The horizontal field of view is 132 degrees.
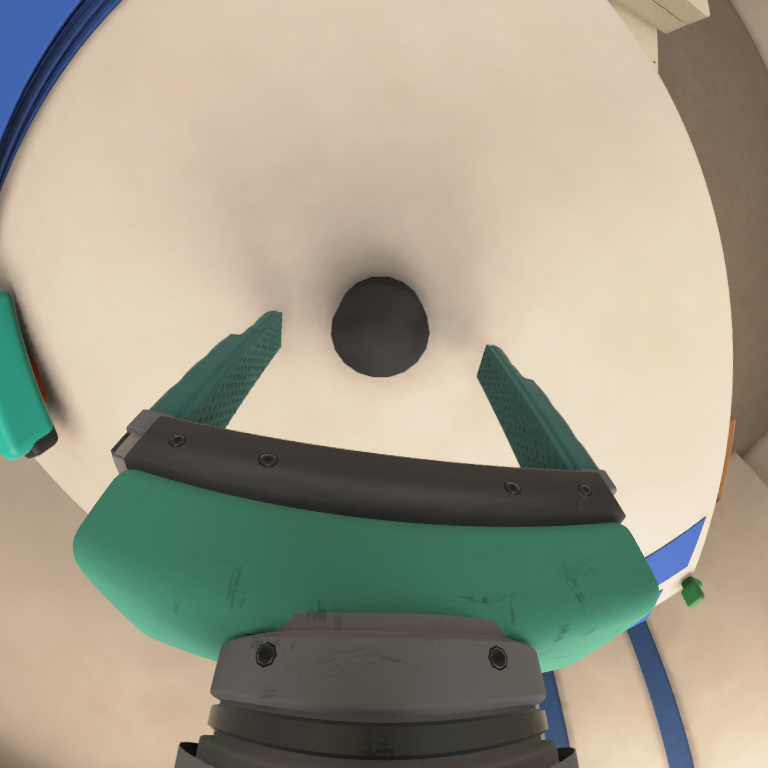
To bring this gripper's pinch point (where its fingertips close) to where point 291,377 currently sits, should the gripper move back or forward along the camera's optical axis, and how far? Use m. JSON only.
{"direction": "forward", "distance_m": 0.040}

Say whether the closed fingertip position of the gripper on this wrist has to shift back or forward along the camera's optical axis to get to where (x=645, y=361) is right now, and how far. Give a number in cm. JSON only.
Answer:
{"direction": "forward", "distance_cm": 3.1}

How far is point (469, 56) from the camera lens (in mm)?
136

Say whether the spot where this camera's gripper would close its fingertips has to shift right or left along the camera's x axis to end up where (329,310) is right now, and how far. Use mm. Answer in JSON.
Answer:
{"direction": "left", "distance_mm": 37}

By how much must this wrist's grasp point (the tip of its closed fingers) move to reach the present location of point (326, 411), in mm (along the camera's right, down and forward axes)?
(-45, 47, 54)

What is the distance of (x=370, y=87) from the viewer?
0.15m

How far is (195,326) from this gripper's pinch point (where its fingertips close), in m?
0.15

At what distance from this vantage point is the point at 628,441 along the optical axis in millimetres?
280

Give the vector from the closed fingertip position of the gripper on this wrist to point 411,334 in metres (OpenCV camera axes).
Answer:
(0.017, -0.005, -0.011)

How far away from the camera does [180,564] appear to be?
0.141 ft

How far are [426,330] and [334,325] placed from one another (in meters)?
0.06

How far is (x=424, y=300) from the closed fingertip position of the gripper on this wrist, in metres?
0.04

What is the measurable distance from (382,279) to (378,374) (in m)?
0.06

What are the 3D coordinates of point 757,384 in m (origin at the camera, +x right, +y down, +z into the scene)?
(2.248, 0.003, 1.092)

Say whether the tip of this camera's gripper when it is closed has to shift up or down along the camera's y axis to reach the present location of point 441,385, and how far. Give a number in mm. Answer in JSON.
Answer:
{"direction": "down", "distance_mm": 26}

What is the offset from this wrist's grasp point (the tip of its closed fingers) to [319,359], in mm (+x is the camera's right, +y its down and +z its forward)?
(-47, 7, 33)

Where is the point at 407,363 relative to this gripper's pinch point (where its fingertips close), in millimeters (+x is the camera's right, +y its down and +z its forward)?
(15, 12, 0)

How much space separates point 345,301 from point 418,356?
0.06 metres

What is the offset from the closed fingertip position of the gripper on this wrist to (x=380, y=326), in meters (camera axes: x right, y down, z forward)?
(-0.002, -0.009, -0.014)

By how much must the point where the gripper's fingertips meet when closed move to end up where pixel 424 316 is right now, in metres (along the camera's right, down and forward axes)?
(0.024, -0.015, -0.013)
